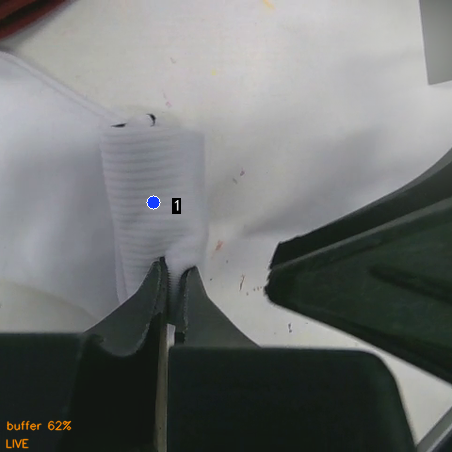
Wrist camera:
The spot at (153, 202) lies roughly one inch from the fingertips.
